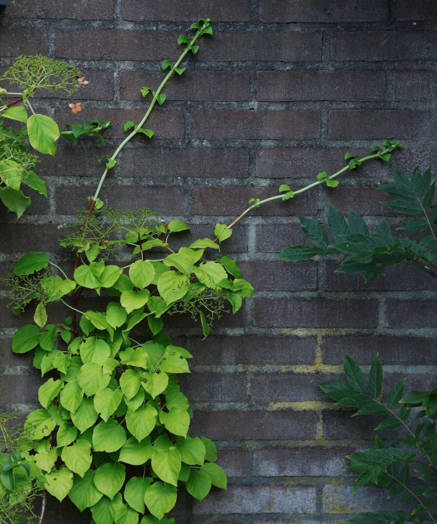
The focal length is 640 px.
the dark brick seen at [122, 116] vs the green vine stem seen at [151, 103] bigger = green vine stem
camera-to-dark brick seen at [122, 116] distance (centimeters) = 102.0
